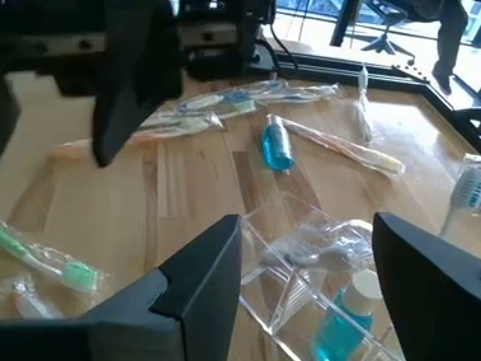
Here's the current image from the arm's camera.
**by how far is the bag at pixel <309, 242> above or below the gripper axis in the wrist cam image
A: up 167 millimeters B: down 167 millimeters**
B

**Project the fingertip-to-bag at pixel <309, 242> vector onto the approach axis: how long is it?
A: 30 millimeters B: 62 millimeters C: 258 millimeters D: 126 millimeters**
C

